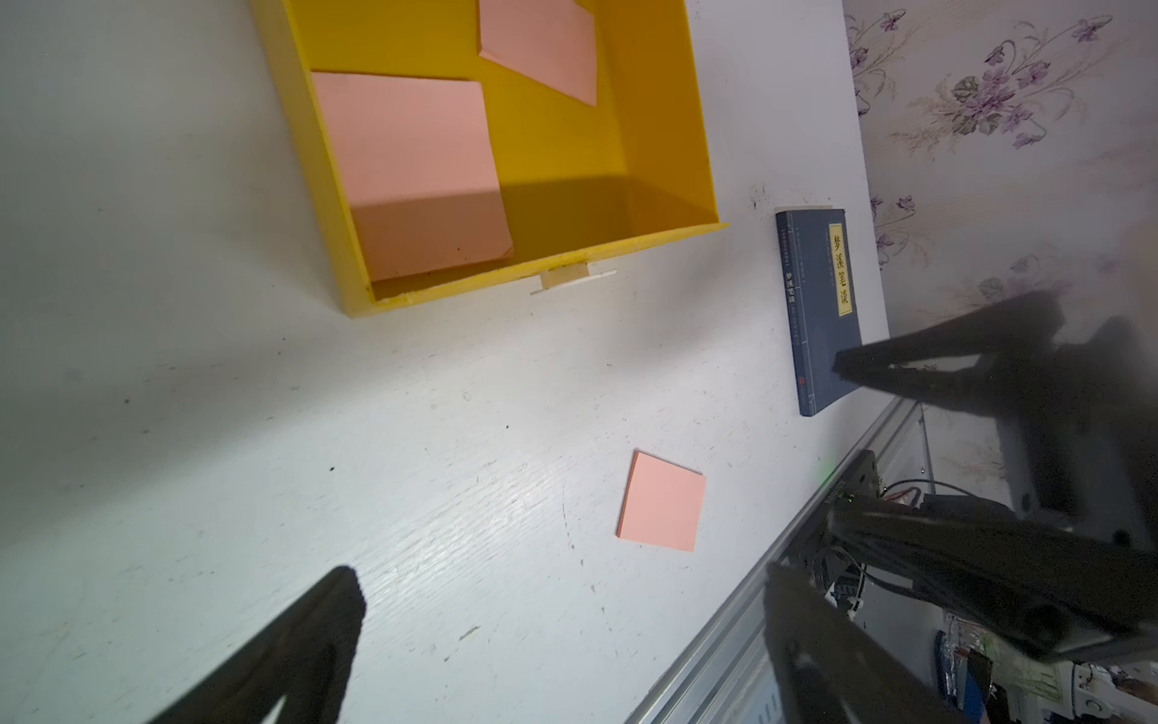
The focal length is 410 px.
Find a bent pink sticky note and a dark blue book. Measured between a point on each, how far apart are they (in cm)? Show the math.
Bent pink sticky note: pixel (408, 134), depth: about 18.4 cm
Dark blue book: pixel (814, 232), depth: about 40.8 cm
Gap across the image: about 31.9 cm
Depth gap = 40.8 - 18.4 = 22.4 cm
Total distance = sqrt(gap across the image^2 + depth gap^2) = sqrt(31.9^2 + 22.4^2) = 39.0 cm
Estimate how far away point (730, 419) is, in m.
0.332
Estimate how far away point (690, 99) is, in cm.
21.9
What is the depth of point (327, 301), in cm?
16.7
